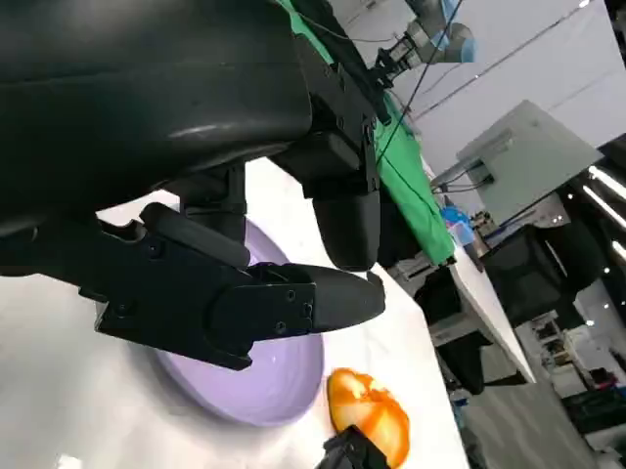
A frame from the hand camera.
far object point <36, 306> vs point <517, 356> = point <517, 356>
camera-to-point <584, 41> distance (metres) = 1.89
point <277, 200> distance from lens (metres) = 0.54
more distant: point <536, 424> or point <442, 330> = point <536, 424>
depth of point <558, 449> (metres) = 4.10
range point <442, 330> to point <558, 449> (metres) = 4.03
